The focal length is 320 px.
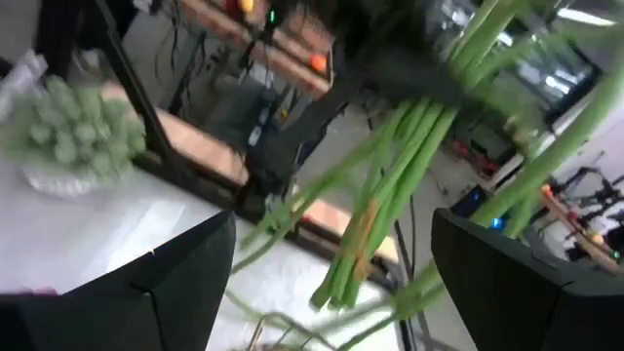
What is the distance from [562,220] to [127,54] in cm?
328.1

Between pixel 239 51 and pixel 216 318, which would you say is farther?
pixel 239 51

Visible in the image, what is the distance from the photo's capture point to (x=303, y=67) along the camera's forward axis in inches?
56.81

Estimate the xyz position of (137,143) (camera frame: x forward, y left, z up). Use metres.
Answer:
(0.429, 0.232, 0.040)

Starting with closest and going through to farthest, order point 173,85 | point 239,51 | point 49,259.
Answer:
point 49,259 < point 239,51 < point 173,85

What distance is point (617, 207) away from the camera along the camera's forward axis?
2.92m

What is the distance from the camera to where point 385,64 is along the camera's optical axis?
0.20 metres

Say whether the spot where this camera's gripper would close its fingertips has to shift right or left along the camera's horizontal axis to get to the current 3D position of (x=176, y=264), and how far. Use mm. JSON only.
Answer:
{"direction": "left", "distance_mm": 39}

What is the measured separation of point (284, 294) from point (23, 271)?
13.05 inches

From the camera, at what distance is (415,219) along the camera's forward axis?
2819mm

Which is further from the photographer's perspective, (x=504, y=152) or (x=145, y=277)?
(x=504, y=152)

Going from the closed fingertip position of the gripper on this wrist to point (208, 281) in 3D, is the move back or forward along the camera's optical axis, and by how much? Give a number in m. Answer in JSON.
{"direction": "back", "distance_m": 0.026}

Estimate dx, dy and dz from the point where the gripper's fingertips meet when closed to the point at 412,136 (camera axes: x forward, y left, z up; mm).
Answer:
(98, -57, 43)

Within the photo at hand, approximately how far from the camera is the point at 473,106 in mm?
193

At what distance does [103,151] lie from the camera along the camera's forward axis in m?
0.38

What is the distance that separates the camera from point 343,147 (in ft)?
10.35

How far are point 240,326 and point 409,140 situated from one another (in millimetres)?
360

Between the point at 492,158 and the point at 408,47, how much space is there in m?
5.53

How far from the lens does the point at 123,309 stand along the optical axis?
51 millimetres

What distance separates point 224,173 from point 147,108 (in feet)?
0.64

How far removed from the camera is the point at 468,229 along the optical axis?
0.09 m

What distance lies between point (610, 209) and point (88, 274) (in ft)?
13.19

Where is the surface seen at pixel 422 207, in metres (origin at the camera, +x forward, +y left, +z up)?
(3.089, -1.104, -0.332)

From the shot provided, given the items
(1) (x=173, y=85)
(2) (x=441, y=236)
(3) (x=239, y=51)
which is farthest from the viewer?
(1) (x=173, y=85)

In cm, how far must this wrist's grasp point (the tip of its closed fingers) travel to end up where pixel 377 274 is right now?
60.0

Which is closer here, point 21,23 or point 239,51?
point 239,51

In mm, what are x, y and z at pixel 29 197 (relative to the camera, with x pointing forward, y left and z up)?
(400, 355, -31)
